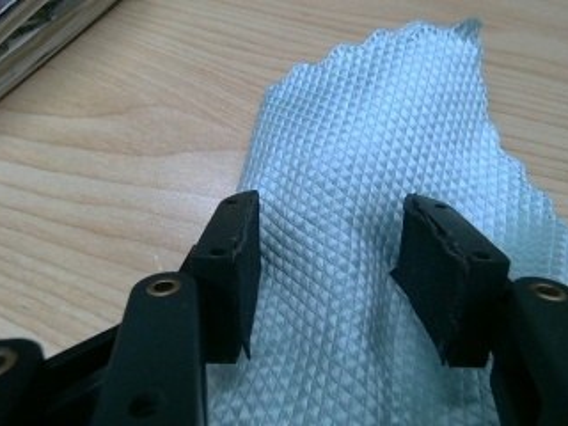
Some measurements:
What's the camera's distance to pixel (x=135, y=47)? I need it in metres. 0.164
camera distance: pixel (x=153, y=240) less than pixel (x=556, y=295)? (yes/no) No.
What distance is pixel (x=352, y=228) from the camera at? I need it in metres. 0.092
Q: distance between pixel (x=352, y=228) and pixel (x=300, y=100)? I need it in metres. 0.040
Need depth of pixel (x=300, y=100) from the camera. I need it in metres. 0.108
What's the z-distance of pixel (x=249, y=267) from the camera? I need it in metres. 0.080
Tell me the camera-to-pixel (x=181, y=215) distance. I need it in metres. 0.123
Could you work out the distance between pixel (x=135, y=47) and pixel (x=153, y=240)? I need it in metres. 0.093
